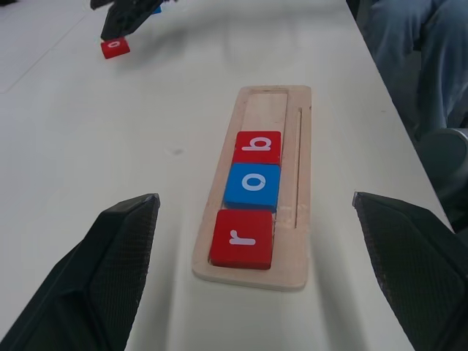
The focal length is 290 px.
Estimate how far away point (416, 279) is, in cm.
6.9
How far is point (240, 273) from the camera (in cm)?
13.5
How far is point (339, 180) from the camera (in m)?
0.176
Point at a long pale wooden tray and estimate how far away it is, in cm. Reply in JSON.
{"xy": [290, 248], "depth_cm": 13.9}
